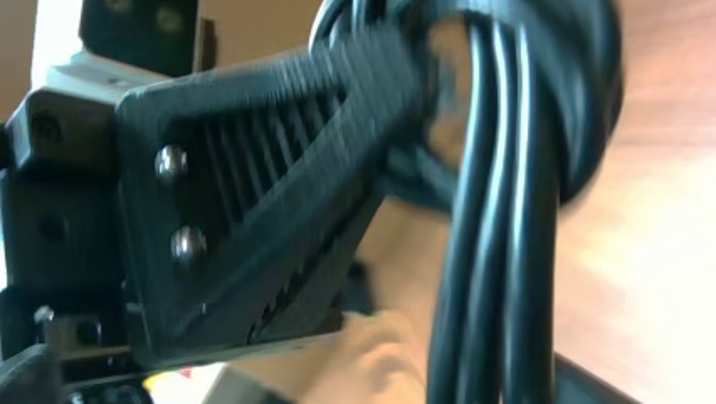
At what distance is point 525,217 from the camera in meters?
0.078

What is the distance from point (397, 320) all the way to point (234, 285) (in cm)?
70.6

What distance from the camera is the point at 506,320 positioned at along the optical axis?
0.081m

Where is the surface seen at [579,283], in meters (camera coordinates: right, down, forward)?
(0.204, 0.075, 0.537)

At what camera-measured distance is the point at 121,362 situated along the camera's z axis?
124 millimetres

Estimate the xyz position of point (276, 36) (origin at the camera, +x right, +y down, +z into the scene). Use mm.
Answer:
(-126, -255, 820)

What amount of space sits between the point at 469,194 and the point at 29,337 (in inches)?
3.81

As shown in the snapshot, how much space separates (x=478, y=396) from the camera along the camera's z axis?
0.273 feet

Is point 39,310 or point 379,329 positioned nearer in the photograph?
point 39,310

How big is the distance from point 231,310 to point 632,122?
1.854ft

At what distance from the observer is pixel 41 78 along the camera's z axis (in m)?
0.153

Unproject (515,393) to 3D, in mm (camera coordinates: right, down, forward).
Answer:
(22, 27, 82)

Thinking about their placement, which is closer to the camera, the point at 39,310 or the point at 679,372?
the point at 39,310

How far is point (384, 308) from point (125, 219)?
0.746 metres

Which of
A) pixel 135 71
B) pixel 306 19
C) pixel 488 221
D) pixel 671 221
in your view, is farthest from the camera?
pixel 306 19

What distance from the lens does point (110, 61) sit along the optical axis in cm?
15.1

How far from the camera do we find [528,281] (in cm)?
7.9

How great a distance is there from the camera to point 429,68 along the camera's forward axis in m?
0.103

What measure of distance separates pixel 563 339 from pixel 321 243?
1.516ft

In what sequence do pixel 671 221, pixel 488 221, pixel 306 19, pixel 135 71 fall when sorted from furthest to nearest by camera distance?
pixel 306 19, pixel 671 221, pixel 135 71, pixel 488 221

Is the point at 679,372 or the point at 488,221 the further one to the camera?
the point at 679,372

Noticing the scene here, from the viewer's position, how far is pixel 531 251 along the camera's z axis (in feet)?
0.259

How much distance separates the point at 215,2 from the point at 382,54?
30.51 inches
